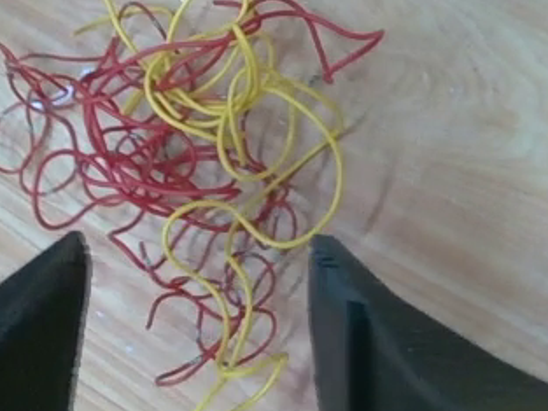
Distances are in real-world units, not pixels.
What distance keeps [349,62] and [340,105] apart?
0.015 m

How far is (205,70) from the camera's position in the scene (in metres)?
0.265

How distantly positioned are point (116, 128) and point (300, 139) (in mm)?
70

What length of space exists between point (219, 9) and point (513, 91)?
4.10 inches

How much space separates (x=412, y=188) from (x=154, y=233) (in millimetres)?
93

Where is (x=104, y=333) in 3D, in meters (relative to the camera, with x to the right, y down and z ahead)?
(-0.063, 0.047, 0.278)

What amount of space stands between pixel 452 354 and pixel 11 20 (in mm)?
251

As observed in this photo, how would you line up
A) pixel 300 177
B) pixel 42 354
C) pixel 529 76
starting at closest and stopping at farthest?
pixel 42 354, pixel 529 76, pixel 300 177

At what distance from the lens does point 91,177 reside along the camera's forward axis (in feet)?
0.916

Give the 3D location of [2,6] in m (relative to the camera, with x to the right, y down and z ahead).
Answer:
(-0.109, -0.080, 0.291)

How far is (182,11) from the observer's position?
0.881 feet

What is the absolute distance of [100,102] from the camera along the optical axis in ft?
0.912

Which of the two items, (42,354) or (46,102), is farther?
(46,102)

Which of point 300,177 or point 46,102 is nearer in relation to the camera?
point 300,177

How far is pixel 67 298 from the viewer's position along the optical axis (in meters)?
0.105

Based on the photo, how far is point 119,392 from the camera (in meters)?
0.276

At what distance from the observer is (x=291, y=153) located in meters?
0.257

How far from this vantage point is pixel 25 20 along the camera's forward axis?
0.288 m

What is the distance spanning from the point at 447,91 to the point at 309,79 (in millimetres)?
46

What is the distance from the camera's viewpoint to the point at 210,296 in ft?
0.871

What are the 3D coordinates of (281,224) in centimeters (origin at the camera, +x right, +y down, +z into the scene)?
(0.2, 0.6, 25.8)

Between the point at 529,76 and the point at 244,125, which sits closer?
the point at 529,76

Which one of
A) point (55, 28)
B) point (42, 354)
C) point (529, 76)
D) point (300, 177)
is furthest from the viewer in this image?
point (55, 28)
